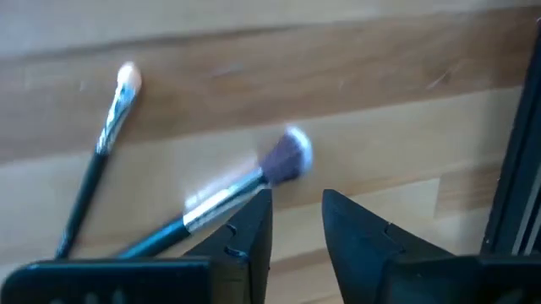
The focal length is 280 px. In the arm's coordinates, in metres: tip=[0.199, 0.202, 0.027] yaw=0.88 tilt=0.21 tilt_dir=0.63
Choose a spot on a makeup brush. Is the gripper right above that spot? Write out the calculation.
Makeup brush: at (128, 77)
Going straight down, the gripper lands at: (282, 164)
Gap right in the image ≈ -0.064 m
Gap up in the image ≈ 0.044 m
Image right, in the arm's axes = (cos(yaw), sin(yaw)) = (cos(0.88), sin(0.88)) = (0.637, 0.771)
Image up, in the arm's axes = (-sin(yaw), cos(yaw)) = (-0.771, 0.637)
Move = gap right * image right + gap up * image up = -0.064 * (0.637, 0.771) + 0.044 * (-0.771, 0.637) = (-0.075, -0.021) m
New position = tip + move = (0.199, 0.202) + (-0.075, -0.021) = (0.124, 0.181) m
Distance to move = sqrt((-0.075)^2 + (-0.021)^2) = 0.078 m
Lined up (within 0.02 m)? 0.078 >= 0.02, so no
